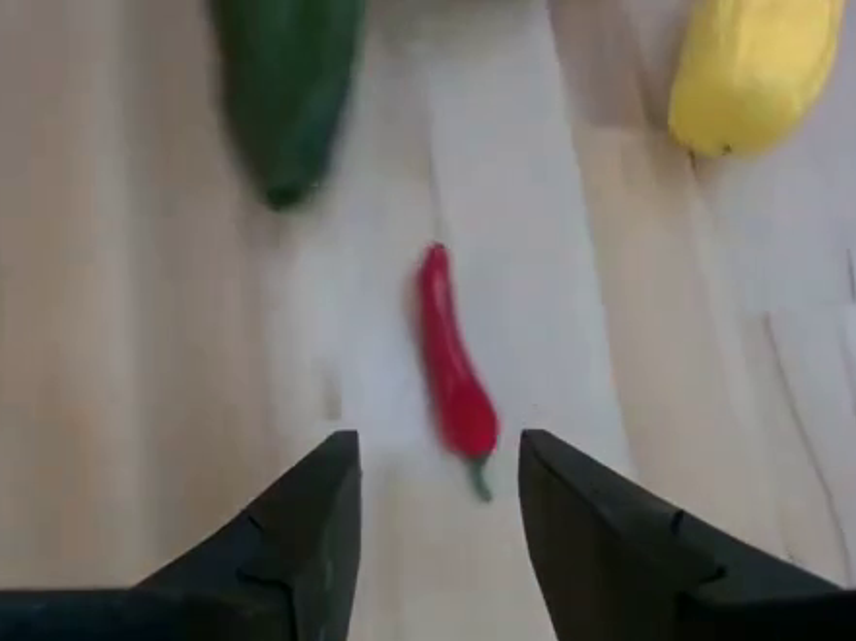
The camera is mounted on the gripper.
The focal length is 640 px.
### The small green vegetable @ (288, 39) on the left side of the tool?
yes

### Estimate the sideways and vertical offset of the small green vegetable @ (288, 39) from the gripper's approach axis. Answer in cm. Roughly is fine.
left: 3 centimeters / up: 7 centimeters

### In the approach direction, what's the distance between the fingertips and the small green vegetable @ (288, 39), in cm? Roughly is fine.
8 centimeters

